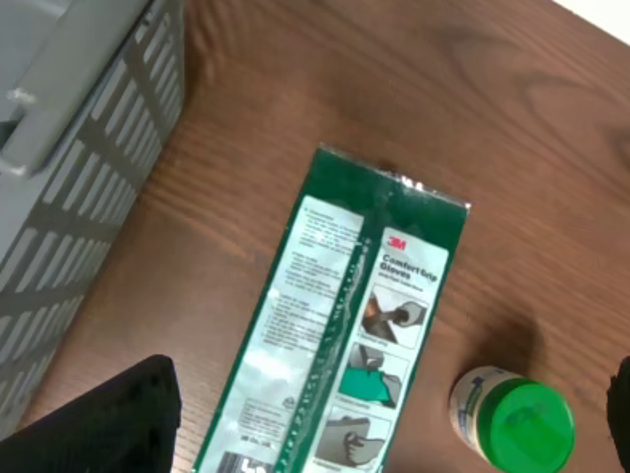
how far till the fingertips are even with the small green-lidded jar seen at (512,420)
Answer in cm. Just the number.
18.4
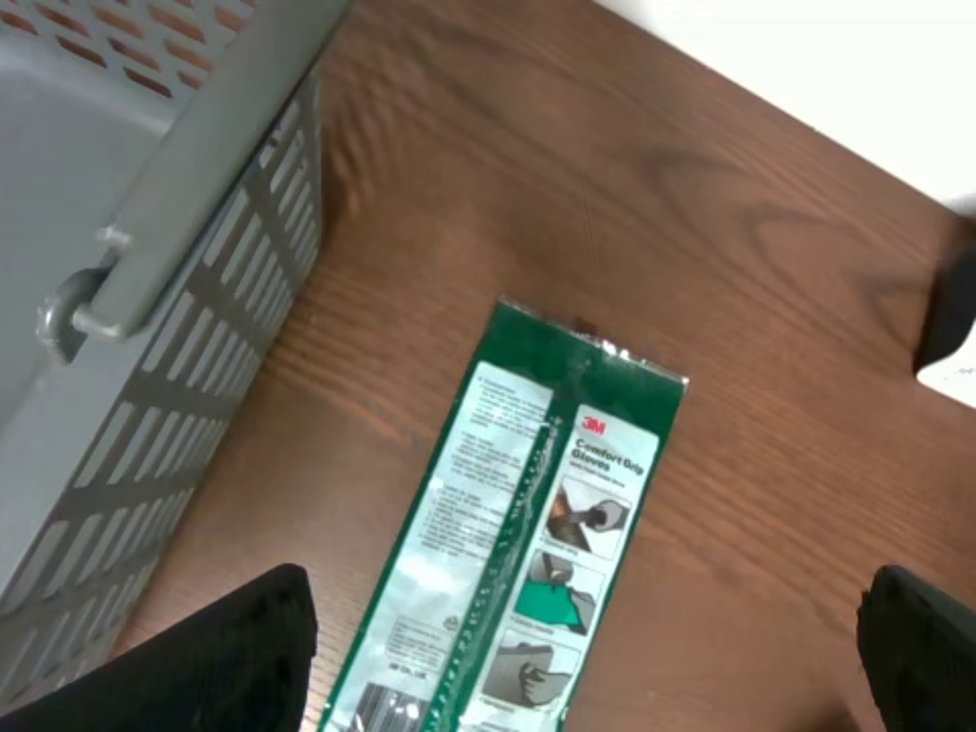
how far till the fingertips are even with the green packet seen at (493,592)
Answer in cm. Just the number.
22.4
